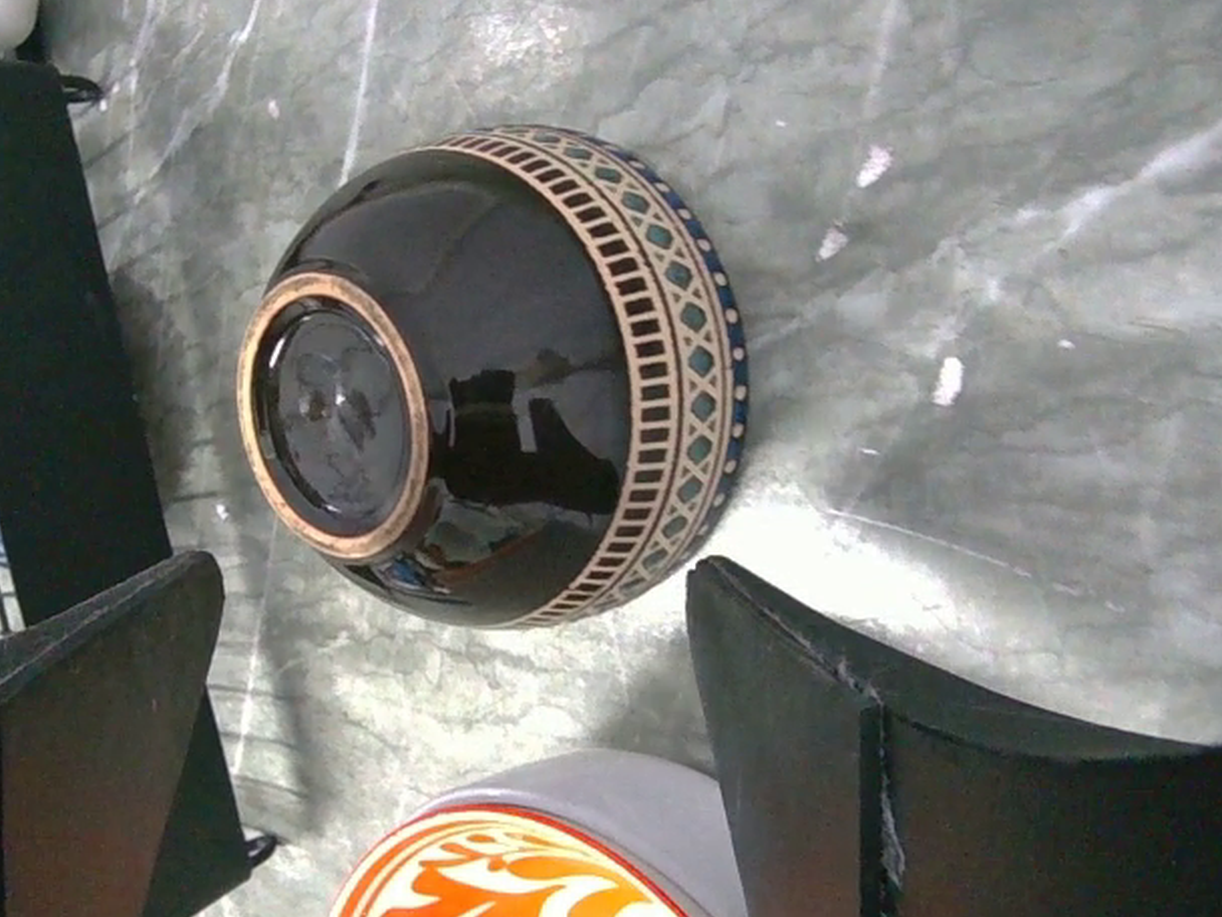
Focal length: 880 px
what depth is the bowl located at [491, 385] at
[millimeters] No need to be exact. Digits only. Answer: 147
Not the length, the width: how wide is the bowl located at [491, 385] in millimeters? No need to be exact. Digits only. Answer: 98
